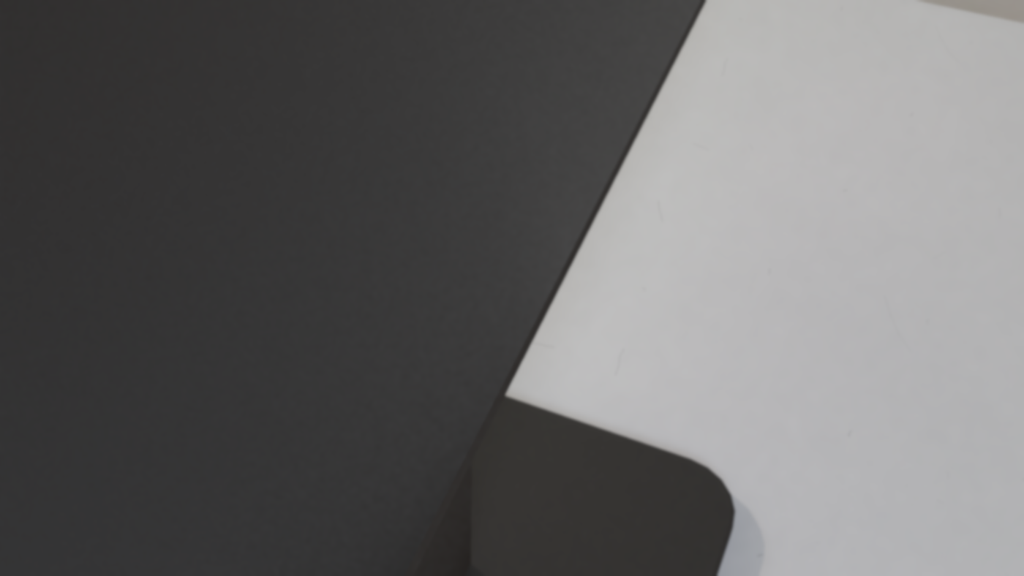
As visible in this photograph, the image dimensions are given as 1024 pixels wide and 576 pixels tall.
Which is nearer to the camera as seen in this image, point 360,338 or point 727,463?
point 360,338

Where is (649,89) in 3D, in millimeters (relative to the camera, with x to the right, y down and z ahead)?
(53, -77, 503)

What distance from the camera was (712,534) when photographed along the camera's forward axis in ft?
1.699

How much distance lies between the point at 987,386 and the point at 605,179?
0.227 meters

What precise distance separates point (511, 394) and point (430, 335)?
257mm

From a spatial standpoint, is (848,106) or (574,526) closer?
(574,526)

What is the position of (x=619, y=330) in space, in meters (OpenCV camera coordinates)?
(0.050, 0.020, 0.600)

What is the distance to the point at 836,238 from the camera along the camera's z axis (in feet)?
2.113

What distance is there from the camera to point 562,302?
61.0 cm

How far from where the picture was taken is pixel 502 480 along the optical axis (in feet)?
1.745

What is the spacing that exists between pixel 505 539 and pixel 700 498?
82 mm

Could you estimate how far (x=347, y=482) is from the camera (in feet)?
0.960

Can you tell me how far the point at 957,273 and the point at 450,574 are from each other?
306 millimetres

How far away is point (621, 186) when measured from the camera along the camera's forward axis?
26.16 inches

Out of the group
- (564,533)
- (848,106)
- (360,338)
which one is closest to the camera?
(360,338)

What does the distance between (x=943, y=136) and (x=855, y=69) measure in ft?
0.219

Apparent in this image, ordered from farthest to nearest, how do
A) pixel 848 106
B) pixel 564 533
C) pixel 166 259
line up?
pixel 848 106
pixel 564 533
pixel 166 259

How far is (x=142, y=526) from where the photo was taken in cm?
20.2

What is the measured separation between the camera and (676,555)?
0.511 meters

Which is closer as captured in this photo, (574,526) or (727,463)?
(574,526)

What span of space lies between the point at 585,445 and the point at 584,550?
1.98 inches

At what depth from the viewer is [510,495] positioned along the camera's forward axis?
0.527 m

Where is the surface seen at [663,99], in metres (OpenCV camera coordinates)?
(0.083, -0.104, 0.711)
